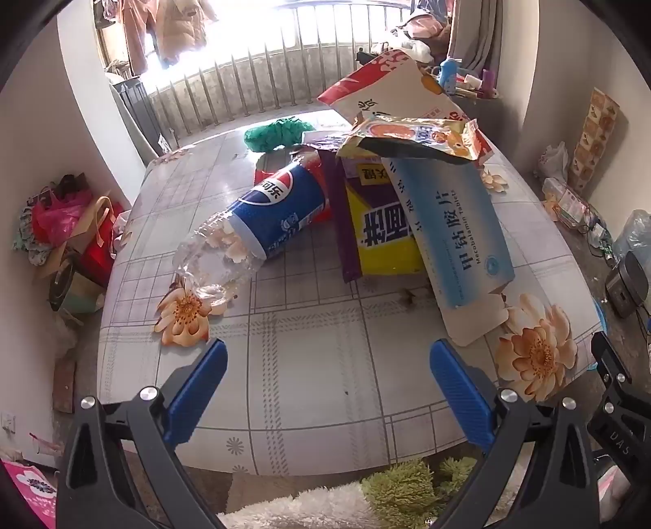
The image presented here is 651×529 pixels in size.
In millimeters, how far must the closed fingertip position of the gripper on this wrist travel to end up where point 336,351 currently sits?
64

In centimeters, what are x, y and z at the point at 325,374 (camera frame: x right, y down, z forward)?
(0.0, 7.6, 17.8)

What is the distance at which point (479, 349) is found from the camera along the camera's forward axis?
17.0cm

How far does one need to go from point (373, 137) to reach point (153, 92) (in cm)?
261.6

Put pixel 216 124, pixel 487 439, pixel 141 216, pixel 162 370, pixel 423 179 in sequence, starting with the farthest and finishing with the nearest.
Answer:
pixel 216 124, pixel 141 216, pixel 162 370, pixel 423 179, pixel 487 439

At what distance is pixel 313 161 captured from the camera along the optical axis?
22.4cm

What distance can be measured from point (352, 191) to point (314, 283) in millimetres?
89

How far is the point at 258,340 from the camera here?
20.0 cm

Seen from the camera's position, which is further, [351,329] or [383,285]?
[383,285]

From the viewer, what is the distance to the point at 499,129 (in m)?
1.004

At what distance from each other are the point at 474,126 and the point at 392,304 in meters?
0.174

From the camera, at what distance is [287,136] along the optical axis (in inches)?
14.25

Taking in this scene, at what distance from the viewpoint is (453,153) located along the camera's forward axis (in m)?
0.137

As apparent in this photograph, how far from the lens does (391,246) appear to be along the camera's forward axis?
0.628 ft

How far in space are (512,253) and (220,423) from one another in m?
0.331

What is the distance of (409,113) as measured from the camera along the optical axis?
8.21 inches

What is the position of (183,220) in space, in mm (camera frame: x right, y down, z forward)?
(-202, -75, 308)

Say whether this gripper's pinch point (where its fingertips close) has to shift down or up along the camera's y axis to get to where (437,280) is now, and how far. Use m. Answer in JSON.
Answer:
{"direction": "up", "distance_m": 0.029}

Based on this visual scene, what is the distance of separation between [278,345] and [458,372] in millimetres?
148

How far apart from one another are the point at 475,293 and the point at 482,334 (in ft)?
0.157

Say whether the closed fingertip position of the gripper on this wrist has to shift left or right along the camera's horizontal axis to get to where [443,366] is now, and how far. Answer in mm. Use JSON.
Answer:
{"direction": "right", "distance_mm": 50}

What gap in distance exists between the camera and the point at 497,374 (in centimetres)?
15.5

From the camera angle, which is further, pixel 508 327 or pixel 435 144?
pixel 508 327

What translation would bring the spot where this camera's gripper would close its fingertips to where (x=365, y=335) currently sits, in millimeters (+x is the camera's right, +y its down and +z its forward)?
(32, 15, 63)

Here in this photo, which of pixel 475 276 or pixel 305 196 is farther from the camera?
pixel 305 196

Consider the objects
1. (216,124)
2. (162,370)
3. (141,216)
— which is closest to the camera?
(162,370)

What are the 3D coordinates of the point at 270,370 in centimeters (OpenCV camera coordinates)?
(-4.4, 7.6, 18.4)
